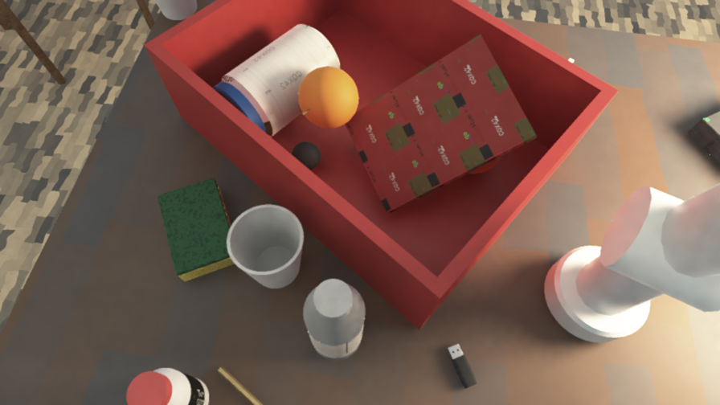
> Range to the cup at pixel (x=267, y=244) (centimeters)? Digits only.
50
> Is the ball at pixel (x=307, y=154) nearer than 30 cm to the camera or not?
No
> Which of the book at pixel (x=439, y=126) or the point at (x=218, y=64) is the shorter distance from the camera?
book at pixel (x=439, y=126)
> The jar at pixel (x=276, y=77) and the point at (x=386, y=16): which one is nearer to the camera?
jar at pixel (x=276, y=77)
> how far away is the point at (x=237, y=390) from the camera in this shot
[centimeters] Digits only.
44
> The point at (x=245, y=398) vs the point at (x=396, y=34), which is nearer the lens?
point at (x=245, y=398)
